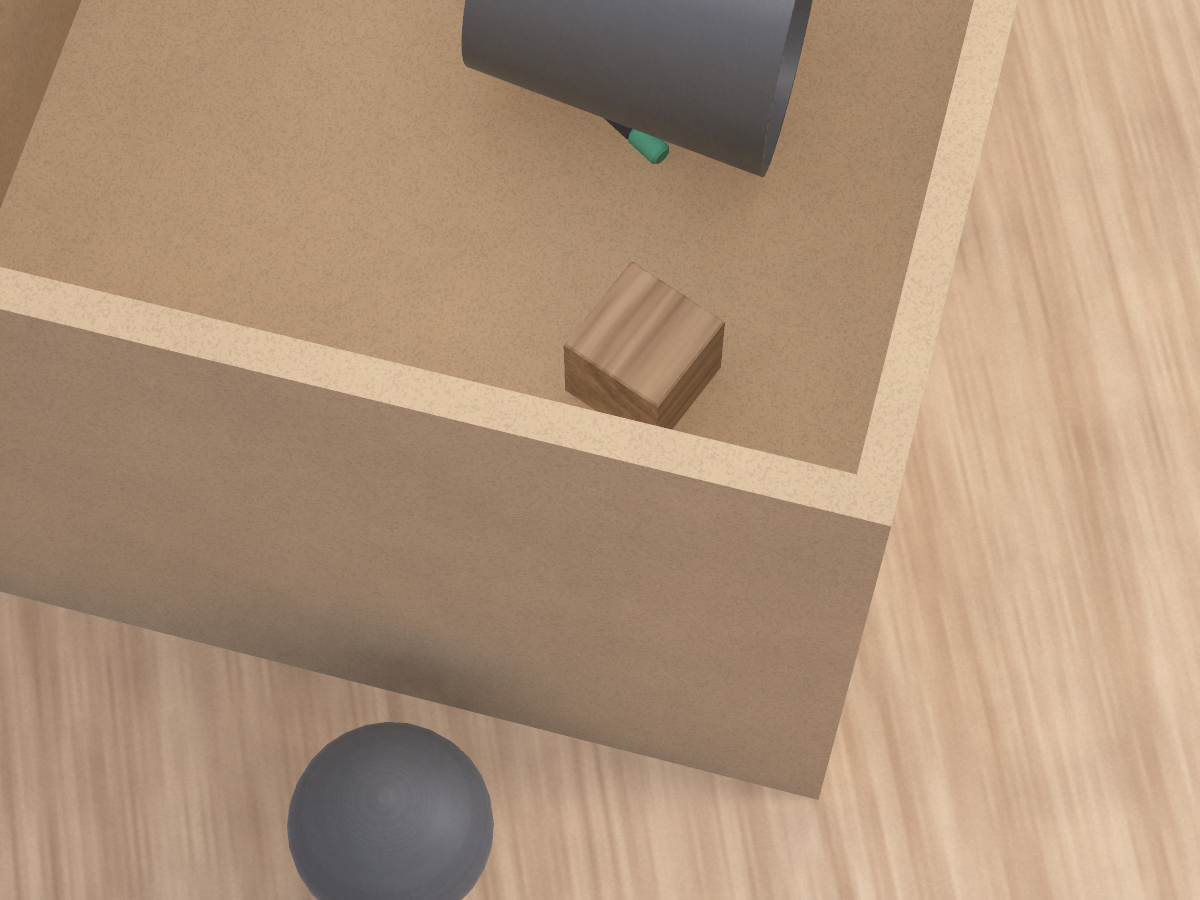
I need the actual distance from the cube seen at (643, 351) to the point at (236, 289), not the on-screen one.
0.134 m
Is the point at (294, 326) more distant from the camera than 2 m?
nope
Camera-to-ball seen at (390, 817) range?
0.736 m
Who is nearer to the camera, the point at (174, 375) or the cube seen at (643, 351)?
the point at (174, 375)
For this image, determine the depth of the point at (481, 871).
0.759 m
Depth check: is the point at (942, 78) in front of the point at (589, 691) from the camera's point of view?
nope
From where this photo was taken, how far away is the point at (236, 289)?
0.854 m
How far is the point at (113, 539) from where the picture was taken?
0.744 m
